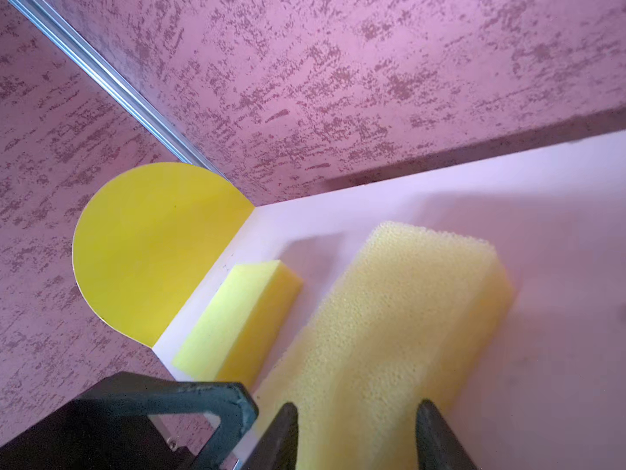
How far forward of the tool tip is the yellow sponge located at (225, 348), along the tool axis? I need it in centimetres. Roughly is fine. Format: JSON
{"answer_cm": 8}

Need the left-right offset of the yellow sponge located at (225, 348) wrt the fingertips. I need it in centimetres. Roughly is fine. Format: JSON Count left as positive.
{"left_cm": 8}

